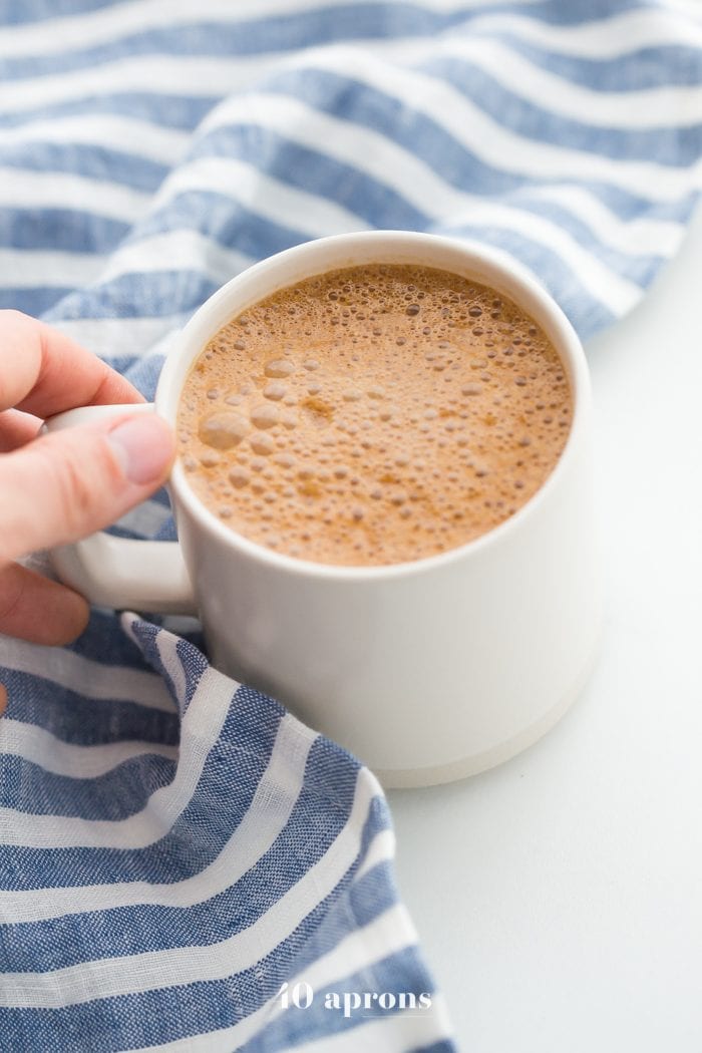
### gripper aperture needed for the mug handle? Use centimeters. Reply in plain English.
Width-wise, the mug handle comes in at 2.5cm.

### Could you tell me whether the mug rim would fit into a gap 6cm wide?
No.

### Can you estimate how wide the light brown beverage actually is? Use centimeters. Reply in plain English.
A gripper closing on the light brown beverage needs an opening of about 7.7cm.

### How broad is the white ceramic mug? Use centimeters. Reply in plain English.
Edge to edge, the white ceramic mug spans 9.0cm.

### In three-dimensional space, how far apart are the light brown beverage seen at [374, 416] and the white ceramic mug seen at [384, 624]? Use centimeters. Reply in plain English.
A straight line from the light brown beverage seen at [374, 416] to the white ceramic mug seen at [384, 624] would be 4.7cm long.

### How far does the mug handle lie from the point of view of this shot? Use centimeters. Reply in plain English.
From the lens, the mug handle is about 38.5cm away.

